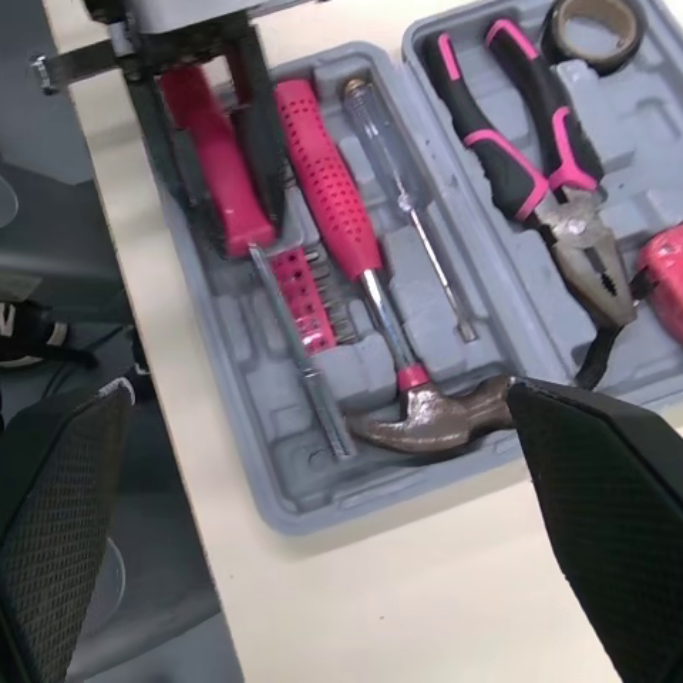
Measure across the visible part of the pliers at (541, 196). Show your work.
True span ≈ 4.7 cm
Edge pixels: (505, 214), (601, 168)
Apparent span = √((601 - 505)² + (214 - 168)²) = 106 px
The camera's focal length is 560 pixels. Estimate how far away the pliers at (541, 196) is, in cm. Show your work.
Distance from the camera = focal length × true span / apparent span = 560 × 4.7 / 106 = 24.8 cm
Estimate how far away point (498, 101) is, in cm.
25.4
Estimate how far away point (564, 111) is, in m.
0.24
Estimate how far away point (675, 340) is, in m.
0.22
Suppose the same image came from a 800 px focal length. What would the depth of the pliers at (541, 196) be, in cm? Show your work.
Distance from the camera = focal length × true span / apparent span = 800 × 4.7 / 106 = 35.5 cm
